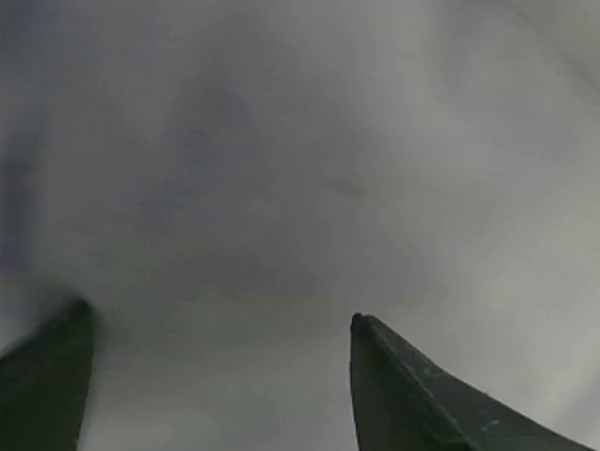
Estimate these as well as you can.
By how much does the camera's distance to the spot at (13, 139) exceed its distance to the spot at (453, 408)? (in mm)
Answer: 28
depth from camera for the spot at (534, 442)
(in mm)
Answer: 82
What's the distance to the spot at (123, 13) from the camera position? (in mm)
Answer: 116
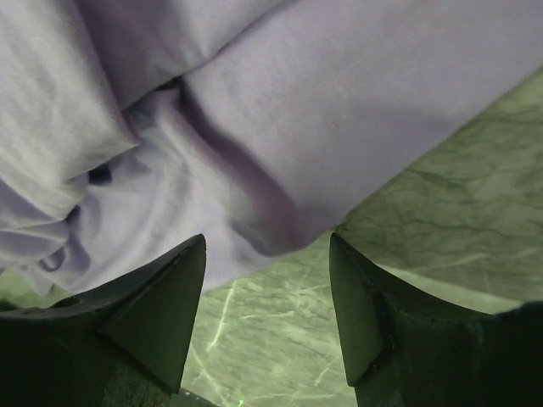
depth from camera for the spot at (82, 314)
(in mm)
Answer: 63
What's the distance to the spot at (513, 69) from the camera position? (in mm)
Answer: 87
